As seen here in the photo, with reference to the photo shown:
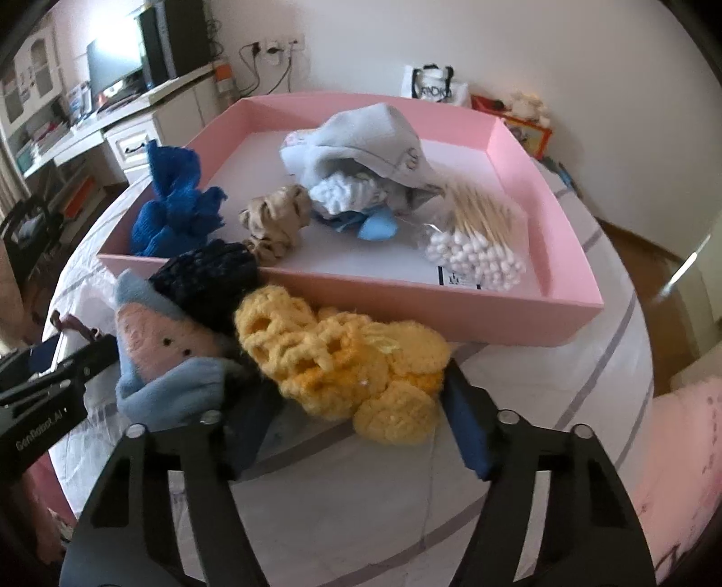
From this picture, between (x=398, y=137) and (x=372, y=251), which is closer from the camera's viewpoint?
(x=398, y=137)

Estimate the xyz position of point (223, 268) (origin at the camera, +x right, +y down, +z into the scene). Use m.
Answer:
(-0.049, -0.008, 0.093)

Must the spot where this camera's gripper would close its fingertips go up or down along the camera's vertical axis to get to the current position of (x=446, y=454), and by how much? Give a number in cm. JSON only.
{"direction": "down", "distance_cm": 3.9}

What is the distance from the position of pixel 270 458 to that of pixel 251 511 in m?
0.03

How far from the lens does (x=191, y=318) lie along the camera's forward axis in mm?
92

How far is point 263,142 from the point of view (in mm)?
263

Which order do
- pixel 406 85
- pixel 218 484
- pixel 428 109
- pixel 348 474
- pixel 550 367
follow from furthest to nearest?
pixel 406 85 > pixel 428 109 > pixel 550 367 > pixel 348 474 > pixel 218 484

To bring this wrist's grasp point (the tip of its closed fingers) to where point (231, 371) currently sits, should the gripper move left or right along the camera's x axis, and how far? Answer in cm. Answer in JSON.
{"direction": "left", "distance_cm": 4.8}

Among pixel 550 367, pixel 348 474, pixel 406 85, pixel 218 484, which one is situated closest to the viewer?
pixel 218 484

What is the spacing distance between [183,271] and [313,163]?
0.259ft

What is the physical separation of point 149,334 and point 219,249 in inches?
1.69

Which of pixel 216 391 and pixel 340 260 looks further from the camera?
pixel 340 260

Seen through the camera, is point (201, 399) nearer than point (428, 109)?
Yes

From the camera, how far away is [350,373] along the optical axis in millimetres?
87

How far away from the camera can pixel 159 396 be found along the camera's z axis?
73 mm

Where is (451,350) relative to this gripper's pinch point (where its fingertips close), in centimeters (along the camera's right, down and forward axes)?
(4.7, -0.5, 0.9)

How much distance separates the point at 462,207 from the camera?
16.0 centimetres

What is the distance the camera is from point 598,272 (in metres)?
0.17

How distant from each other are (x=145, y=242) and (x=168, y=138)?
0.96 metres

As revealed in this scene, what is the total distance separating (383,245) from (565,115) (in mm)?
1486

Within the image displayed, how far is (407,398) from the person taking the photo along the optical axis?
90 millimetres

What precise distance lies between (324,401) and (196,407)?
4.6 centimetres

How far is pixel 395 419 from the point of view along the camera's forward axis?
9.0 cm

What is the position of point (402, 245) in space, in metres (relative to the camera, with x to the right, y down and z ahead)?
(0.028, -0.029, 0.175)

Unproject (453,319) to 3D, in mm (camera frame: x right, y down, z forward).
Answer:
(43, 13, 122)

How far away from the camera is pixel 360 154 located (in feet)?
0.38

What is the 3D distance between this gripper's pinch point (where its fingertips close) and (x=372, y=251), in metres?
0.07
